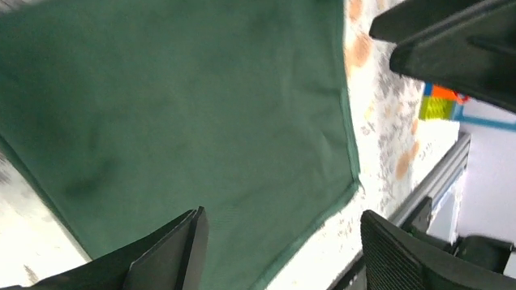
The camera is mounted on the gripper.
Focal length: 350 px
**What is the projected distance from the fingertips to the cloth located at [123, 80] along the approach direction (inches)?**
The approach depth from the fingertips to the cloth located at [123, 80] is about 2.4 in.

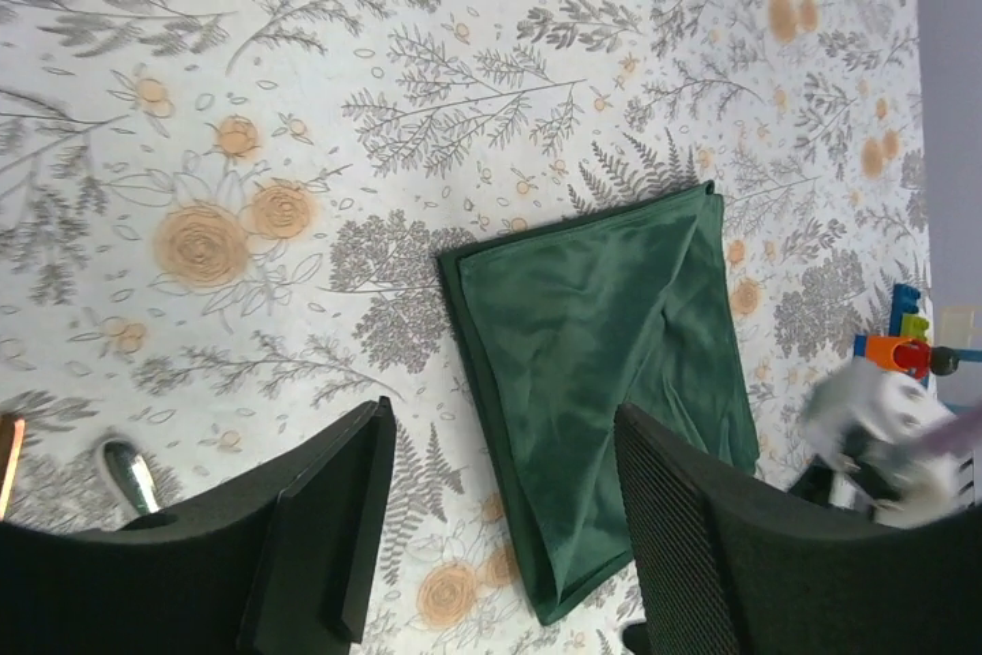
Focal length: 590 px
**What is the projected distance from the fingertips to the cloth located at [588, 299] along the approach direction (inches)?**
The approach depth from the fingertips to the cloth located at [588, 299] is about 7.4 in.

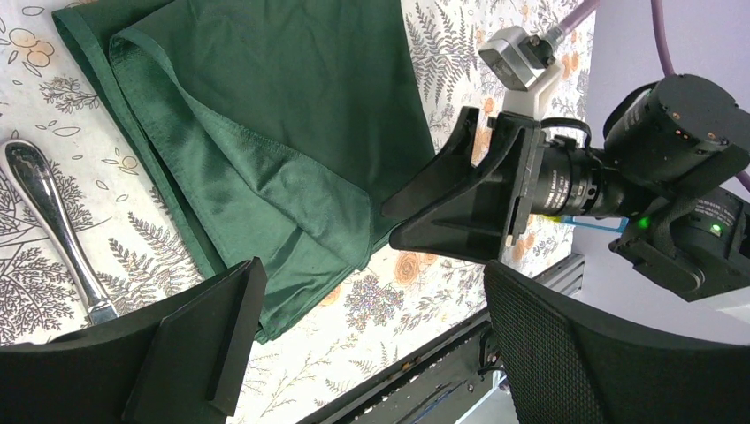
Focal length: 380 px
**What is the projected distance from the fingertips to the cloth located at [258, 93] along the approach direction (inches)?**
The approach depth from the fingertips to the cloth located at [258, 93] is about 6.2 in.

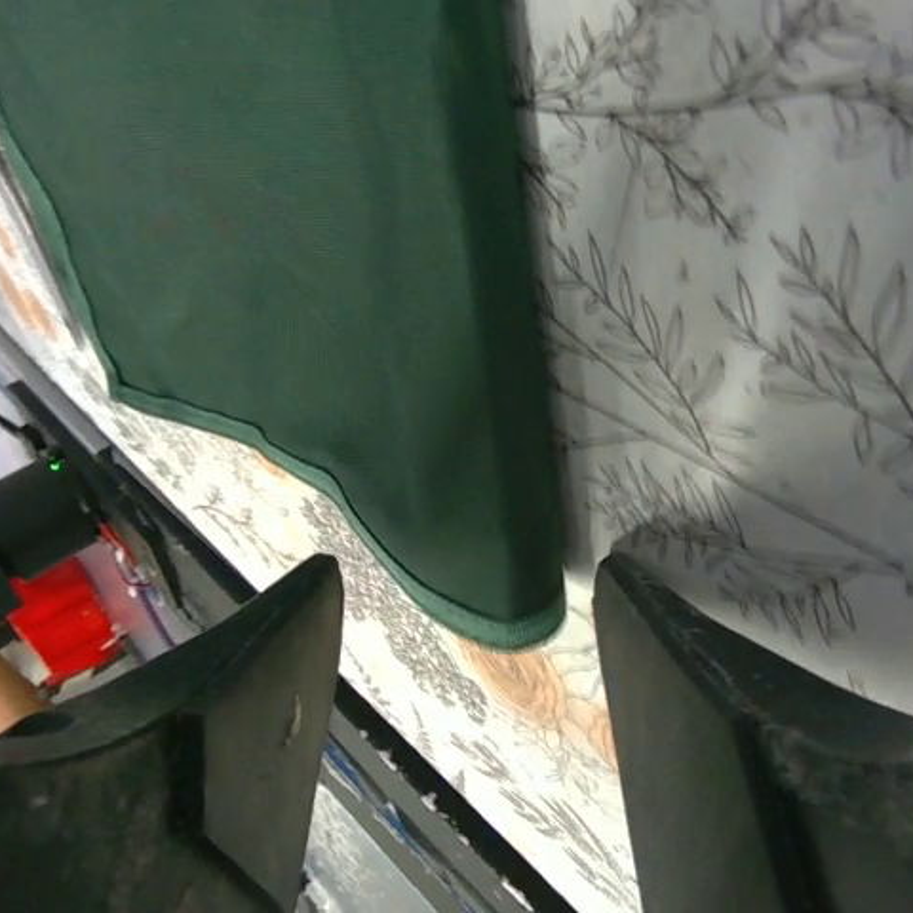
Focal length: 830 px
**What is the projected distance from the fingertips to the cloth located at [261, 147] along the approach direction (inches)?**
The approach depth from the fingertips to the cloth located at [261, 147] is about 2.7 in.

